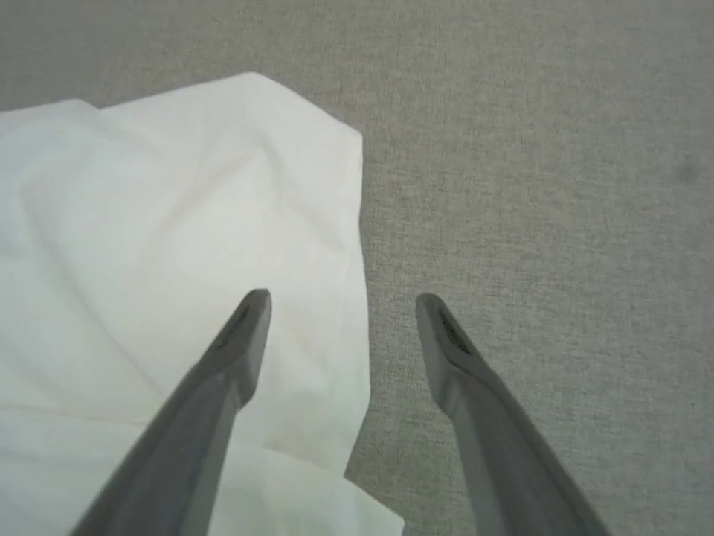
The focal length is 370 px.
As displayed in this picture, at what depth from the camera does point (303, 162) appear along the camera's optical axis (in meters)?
0.167

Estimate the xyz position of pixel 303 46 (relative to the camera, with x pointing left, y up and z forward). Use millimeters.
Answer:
(29, 118, 191)

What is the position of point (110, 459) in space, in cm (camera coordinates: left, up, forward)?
(9.7, -7.6, 13.5)

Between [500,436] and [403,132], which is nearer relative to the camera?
[500,436]

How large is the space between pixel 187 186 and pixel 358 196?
0.269ft

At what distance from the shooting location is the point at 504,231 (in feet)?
0.520

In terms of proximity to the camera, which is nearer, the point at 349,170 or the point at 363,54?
the point at 349,170

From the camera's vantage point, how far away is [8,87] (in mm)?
189

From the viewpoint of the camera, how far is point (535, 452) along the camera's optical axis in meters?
0.062

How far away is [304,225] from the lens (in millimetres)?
162

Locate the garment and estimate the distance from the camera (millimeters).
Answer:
(76,260), 156 millimeters

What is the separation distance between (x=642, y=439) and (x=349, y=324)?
0.380ft

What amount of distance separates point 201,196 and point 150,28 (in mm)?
119

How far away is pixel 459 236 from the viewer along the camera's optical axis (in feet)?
0.518

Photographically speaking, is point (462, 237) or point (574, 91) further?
point (574, 91)

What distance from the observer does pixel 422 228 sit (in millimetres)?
159

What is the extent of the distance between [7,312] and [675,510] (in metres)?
0.282

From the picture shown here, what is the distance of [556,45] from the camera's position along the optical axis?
7.55 inches
